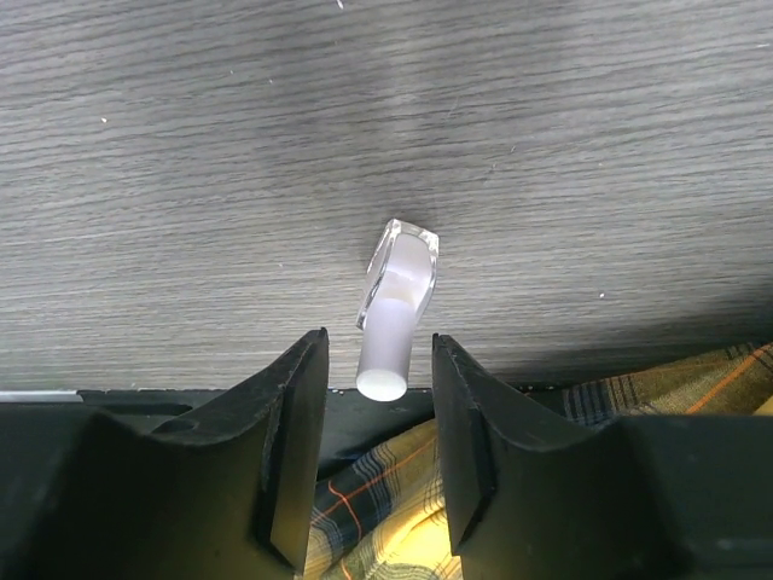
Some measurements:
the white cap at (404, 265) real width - 0.02 m
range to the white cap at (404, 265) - 0.16 m
